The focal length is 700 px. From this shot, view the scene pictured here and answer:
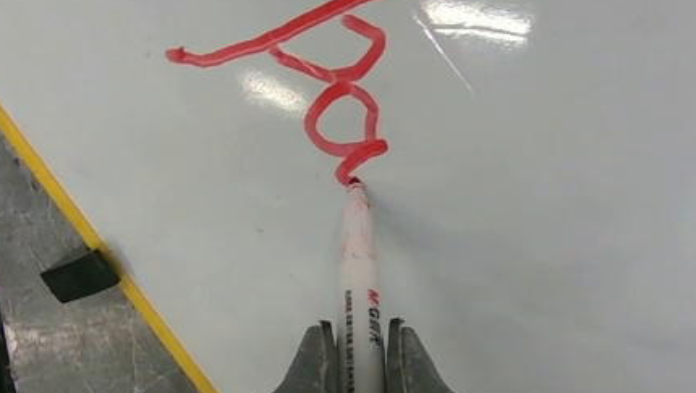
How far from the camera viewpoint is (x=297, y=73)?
0.590ft

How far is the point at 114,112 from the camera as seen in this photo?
206mm

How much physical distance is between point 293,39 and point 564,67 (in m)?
0.065

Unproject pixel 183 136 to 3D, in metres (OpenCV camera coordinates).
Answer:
(-0.046, -0.016, 0.201)

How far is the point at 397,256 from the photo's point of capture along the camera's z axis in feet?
0.621

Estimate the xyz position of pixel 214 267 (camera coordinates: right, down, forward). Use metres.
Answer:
(-0.041, 0.022, 0.215)

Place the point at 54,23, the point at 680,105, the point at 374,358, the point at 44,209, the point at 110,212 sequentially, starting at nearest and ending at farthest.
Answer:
1. the point at 374,358
2. the point at 680,105
3. the point at 54,23
4. the point at 110,212
5. the point at 44,209

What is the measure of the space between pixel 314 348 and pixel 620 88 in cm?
8.8

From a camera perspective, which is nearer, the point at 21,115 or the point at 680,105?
the point at 680,105

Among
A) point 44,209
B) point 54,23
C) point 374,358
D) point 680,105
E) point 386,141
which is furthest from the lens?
point 44,209

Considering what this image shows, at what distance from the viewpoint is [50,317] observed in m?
0.254

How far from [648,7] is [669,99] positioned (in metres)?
0.020

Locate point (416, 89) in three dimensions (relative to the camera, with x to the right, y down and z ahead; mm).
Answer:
(17, -25, 170)

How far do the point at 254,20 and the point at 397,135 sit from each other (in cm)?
4.5

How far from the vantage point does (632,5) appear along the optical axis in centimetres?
14.5

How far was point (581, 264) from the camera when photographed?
0.170m

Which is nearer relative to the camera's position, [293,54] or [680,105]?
[680,105]

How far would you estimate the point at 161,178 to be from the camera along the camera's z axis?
21.0 cm

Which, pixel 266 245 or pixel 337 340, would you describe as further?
pixel 266 245

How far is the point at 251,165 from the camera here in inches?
7.70

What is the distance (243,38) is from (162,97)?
1.27 inches

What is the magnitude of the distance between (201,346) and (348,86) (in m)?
0.106

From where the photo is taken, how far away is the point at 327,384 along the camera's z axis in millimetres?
103
